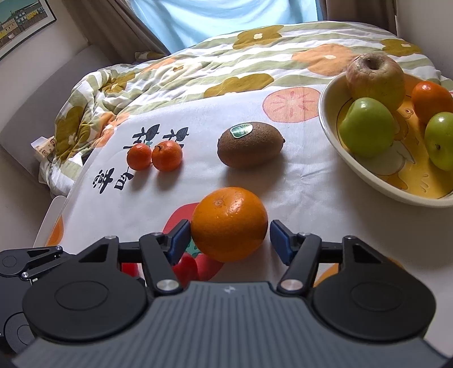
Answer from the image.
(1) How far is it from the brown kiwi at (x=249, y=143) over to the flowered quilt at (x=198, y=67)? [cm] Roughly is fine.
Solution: 88cm.
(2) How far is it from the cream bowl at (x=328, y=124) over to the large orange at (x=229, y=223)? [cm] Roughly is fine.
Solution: 13cm.
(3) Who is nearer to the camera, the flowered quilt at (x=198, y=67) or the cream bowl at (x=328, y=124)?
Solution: The cream bowl.
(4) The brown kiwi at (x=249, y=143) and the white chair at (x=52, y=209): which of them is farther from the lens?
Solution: The white chair.
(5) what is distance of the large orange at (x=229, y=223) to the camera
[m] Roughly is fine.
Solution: 0.12m.
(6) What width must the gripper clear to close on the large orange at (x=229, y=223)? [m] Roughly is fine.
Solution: 0.05m.
